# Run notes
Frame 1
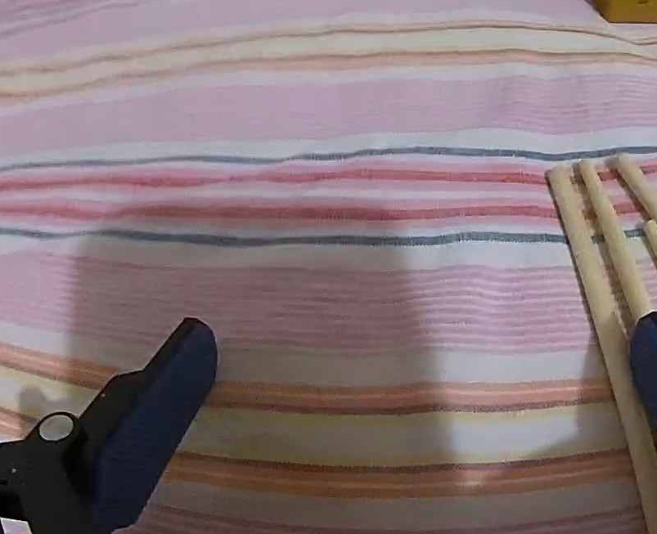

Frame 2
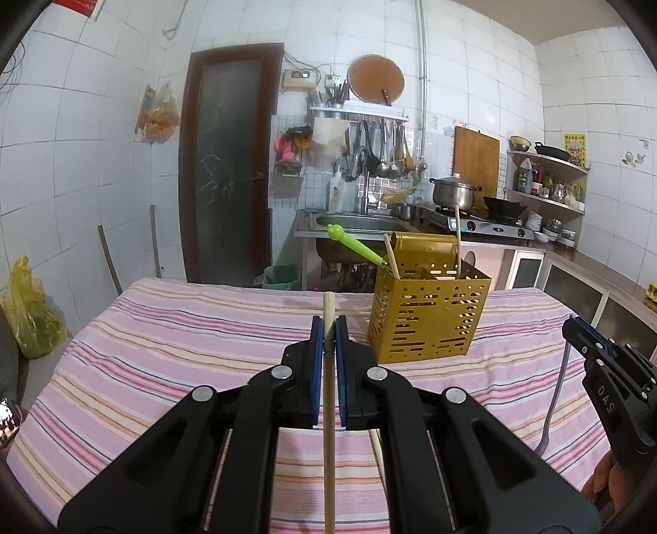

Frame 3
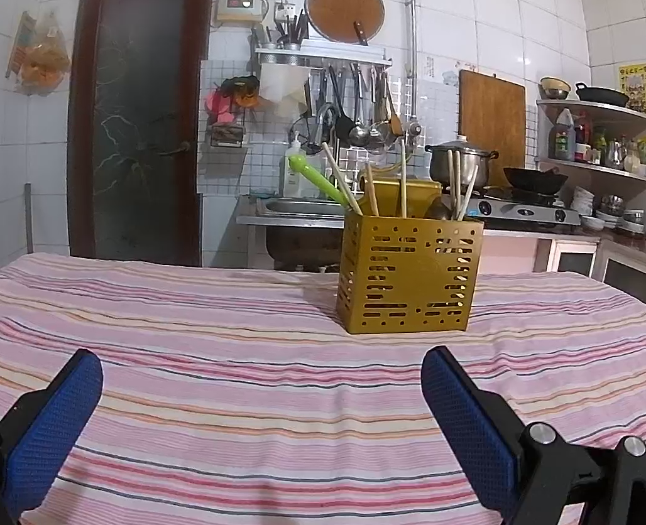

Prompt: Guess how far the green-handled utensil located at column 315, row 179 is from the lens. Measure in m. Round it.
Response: 0.40 meters.

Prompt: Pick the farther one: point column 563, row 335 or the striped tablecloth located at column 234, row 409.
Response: Point column 563, row 335.

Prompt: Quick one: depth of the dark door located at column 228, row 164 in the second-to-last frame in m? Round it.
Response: 1.44 meters.

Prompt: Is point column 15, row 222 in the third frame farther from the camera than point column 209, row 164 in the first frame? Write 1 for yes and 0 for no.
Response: 1

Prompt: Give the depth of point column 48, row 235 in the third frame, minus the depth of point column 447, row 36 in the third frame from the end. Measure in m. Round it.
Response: 1.35 meters.

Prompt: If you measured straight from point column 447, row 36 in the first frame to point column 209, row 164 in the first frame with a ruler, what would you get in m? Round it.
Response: 0.10 meters.

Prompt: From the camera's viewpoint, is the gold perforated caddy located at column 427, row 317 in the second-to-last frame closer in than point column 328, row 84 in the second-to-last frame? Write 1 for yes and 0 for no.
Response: 1

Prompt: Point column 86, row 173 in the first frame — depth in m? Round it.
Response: 0.16 meters.

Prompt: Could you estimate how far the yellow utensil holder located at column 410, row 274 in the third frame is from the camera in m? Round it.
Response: 0.41 meters.

